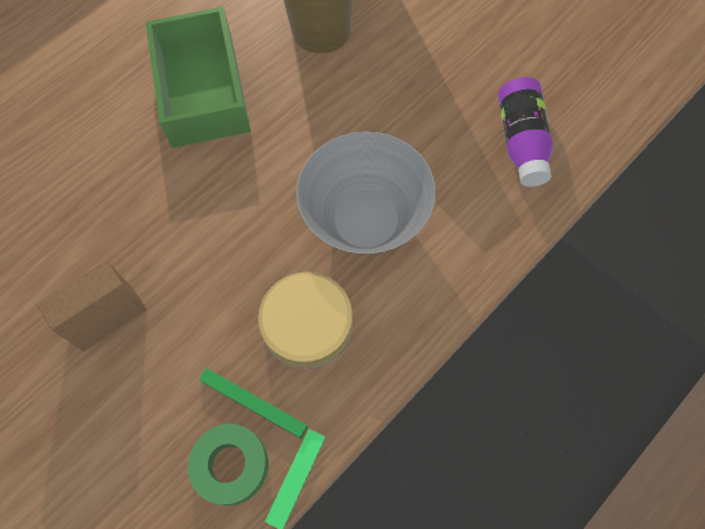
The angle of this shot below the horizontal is 67 deg.
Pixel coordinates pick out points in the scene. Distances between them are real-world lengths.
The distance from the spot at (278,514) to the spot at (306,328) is 158 mm.
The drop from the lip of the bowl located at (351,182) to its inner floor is 58 mm.
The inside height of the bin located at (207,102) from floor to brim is 40 mm.
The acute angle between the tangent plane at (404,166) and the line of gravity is 28 deg.
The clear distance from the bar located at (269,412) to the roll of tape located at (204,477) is 16 mm.
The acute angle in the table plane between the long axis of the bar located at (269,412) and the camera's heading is 58 deg.
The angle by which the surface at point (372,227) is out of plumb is 90 deg.
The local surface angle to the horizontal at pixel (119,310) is 90 deg.
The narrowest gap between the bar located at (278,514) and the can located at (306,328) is 54 mm.
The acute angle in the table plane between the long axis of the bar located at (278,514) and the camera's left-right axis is 65 deg.
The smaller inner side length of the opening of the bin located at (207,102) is 74 mm.
